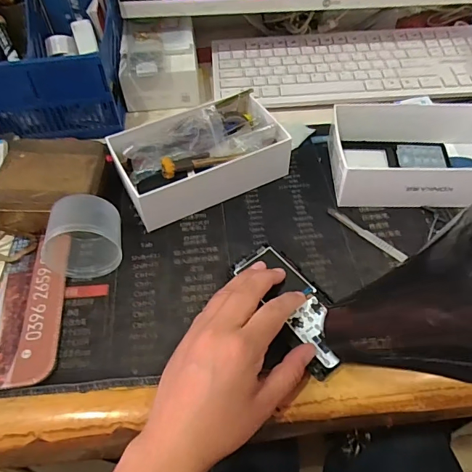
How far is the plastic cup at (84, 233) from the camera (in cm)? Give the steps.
Endpoints: (81, 194), (81, 280)
True span: about 7.8 cm
Span in the image = 280 - 194 = 86 px
Focal length: about 420 px
Depth = focal length * true span / span in the image = 420 * 7.8 / 86 = 38.1 cm
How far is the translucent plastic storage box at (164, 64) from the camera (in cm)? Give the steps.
Endpoints: (158, 18), (158, 110)
True span: about 12.0 cm
Span in the image = 110 - 18 = 92 px
Depth = focal length * true span / span in the image = 420 * 12.0 / 92 = 54.8 cm
